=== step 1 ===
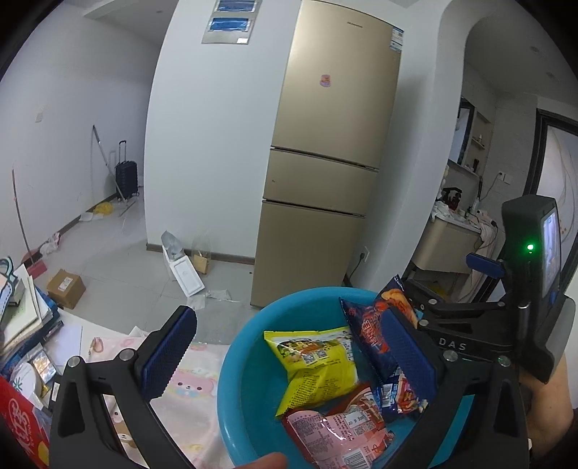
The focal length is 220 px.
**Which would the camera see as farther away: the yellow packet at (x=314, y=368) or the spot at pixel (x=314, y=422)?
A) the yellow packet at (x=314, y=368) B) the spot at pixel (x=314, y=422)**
A) the yellow packet at (x=314, y=368)

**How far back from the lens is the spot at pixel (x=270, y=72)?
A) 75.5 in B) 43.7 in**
B) 43.7 in

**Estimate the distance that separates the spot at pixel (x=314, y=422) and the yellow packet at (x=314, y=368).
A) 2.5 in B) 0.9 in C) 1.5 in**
A) 2.5 in

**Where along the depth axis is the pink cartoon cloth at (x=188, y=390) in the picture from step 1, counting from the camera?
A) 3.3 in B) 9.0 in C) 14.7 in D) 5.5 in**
B) 9.0 in

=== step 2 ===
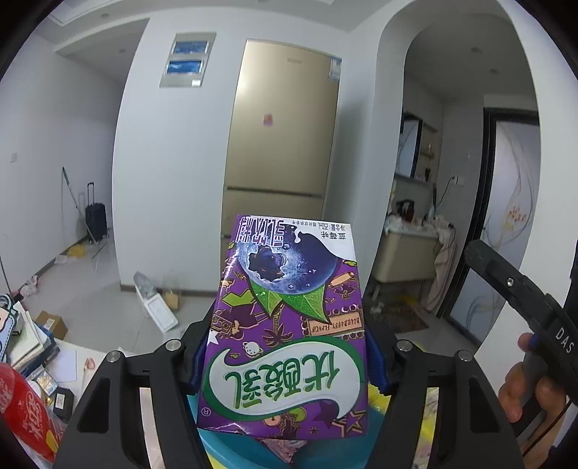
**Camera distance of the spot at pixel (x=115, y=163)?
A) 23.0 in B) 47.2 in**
B) 47.2 in

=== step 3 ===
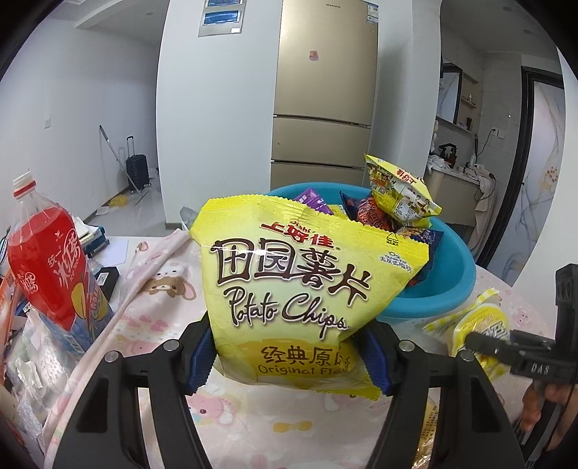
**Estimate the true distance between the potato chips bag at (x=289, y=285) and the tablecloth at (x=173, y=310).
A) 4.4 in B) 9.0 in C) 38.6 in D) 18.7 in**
B) 9.0 in

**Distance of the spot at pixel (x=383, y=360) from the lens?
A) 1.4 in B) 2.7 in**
B) 2.7 in

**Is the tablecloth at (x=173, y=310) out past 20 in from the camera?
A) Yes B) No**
B) No

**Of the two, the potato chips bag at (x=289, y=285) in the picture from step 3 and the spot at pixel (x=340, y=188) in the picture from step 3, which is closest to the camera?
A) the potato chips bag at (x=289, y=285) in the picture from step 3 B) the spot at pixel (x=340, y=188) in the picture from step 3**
A) the potato chips bag at (x=289, y=285) in the picture from step 3

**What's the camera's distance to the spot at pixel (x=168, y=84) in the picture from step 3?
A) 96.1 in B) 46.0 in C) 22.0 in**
B) 46.0 in

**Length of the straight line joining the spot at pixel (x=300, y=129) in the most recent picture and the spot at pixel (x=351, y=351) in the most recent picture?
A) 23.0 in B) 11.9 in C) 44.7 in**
C) 44.7 in

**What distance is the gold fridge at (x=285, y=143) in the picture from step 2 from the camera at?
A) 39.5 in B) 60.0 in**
A) 39.5 in

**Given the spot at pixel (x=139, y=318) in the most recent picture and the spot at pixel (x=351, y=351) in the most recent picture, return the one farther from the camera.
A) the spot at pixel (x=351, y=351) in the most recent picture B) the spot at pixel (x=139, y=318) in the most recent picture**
B) the spot at pixel (x=139, y=318) in the most recent picture

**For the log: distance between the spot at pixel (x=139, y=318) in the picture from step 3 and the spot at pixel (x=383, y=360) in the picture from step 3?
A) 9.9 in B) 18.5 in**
A) 9.9 in

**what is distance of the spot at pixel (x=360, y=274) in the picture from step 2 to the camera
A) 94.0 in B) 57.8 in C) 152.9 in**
B) 57.8 in

